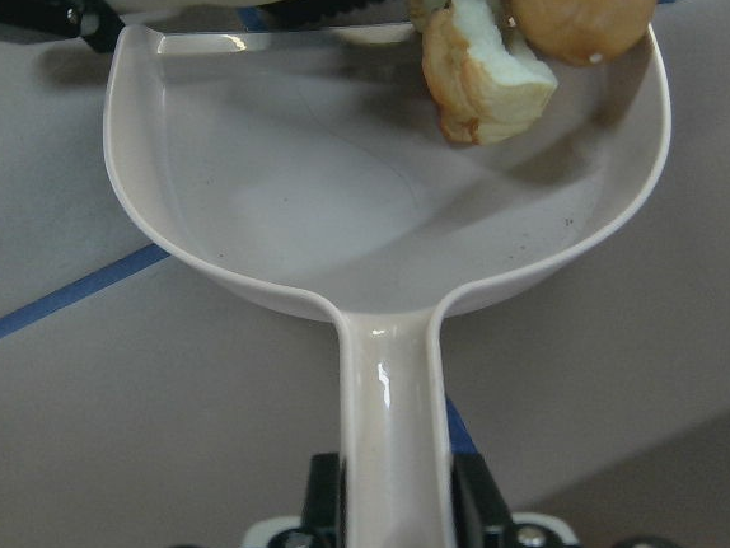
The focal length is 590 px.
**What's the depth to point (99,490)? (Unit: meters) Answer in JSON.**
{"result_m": 0.265}

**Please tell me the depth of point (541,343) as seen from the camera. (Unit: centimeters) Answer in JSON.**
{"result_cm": 25.7}

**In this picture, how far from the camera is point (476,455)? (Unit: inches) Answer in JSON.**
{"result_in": 6.1}

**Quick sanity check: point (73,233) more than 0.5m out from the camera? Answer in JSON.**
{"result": false}

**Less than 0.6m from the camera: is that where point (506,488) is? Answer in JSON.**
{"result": true}

